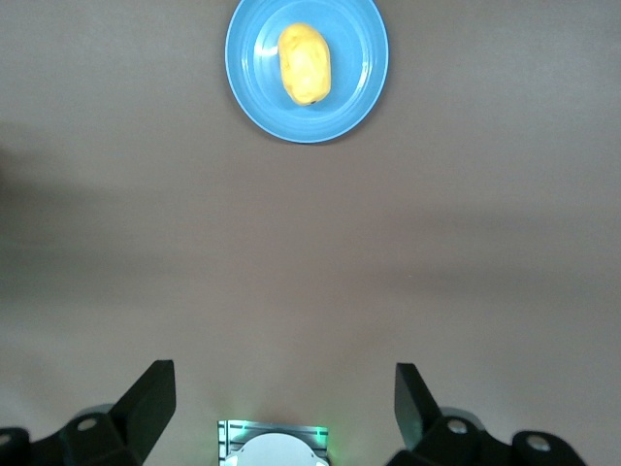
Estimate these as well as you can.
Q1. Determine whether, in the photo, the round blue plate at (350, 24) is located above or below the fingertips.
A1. In the photo, the round blue plate at (350, 24) is above the fingertips.

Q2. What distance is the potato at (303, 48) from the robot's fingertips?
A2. About 37.8 cm straight-line.

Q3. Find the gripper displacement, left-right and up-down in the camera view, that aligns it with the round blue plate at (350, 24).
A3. Jog 6.0 cm to the right and 28.0 cm up.

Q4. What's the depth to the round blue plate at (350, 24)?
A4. The camera is 45.6 cm from the round blue plate at (350, 24).

